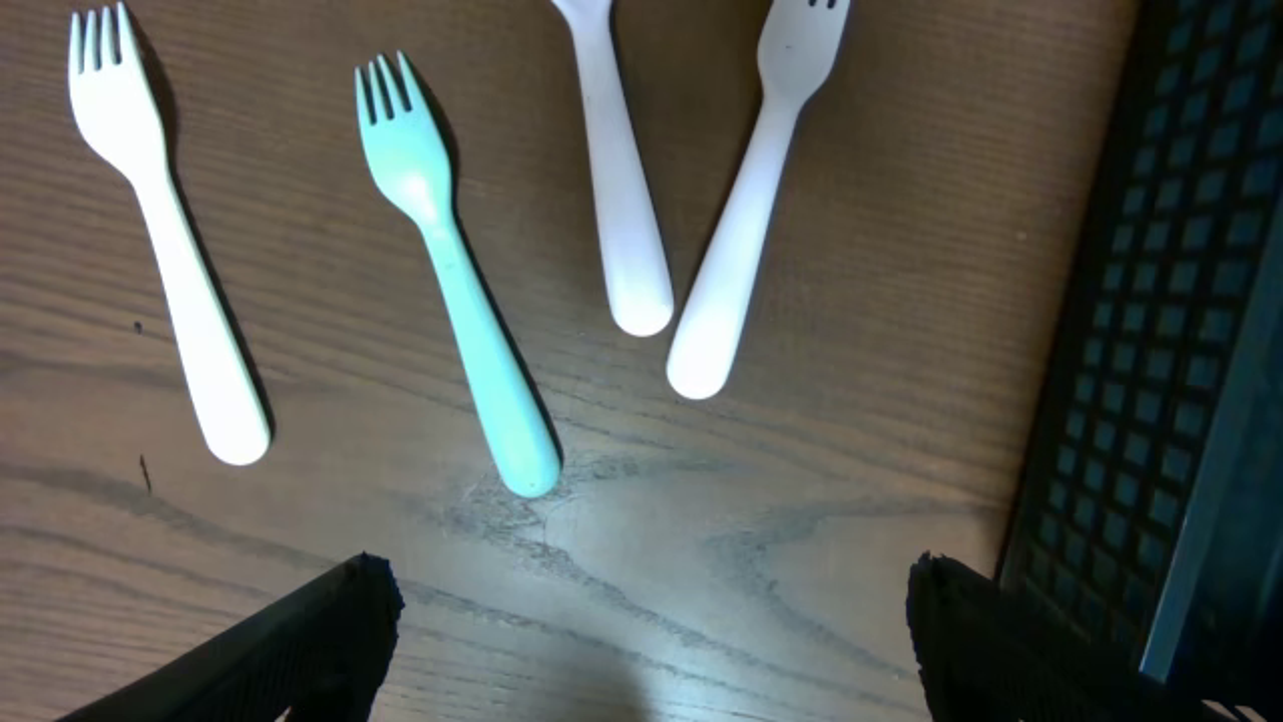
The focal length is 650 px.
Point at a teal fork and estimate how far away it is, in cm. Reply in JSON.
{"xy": [407, 159], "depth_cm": 21.3}
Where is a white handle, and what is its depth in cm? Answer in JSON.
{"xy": [706, 341], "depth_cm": 22.8}
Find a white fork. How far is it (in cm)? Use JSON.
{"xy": [113, 107], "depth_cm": 21.2}
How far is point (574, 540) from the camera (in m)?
0.245
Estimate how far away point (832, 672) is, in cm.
25.3
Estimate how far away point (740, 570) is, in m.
0.247
